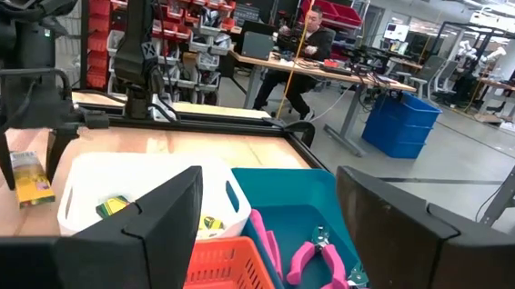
**Question:** Report the depth value at the orange tray located at [226, 265].
A: 15.2 centimetres
B: 7.1 centimetres
C: 3.3 centimetres
D: 32.4 centimetres
**Answer:** D

**Question:** Could you tell me how far to the left or right the orange tray located at [226, 265] is from the fingers?
A: right by 2.6 centimetres
B: left by 2.6 centimetres
**Answer:** B

